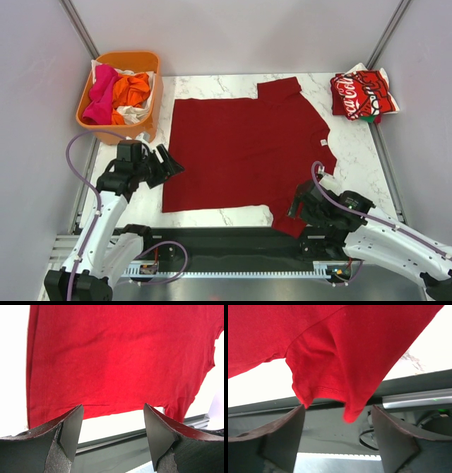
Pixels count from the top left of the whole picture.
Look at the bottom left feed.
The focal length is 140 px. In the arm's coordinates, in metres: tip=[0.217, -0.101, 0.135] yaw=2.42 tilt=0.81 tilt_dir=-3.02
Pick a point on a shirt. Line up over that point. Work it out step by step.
Shirt: pixel (119, 357)
Going straight down, the gripper lands at: (73, 382)
Gap right in the image ~ 0.102 m
Gap up in the image ~ 0.038 m
Image right, in the arm's axes = (cos(yaw), sin(yaw)) = (cos(2.42), sin(2.42)) = (-0.751, 0.661)
Image up, in the arm's axes = (-sin(yaw), cos(yaw)) = (-0.661, -0.751)
Move = gap right * image right + gap up * image up = 0.102 * (-0.751, 0.661) + 0.038 * (-0.661, -0.751) = (-0.102, 0.039) m
Target = tip + move = (0.217, -0.101) + (-0.102, 0.039) = (0.115, -0.062) m
Length of the move = sqrt((-0.102)**2 + 0.039**2) = 0.109 m
Lined up before the move (within 0.02 m)? 0.109 >= 0.02, so no
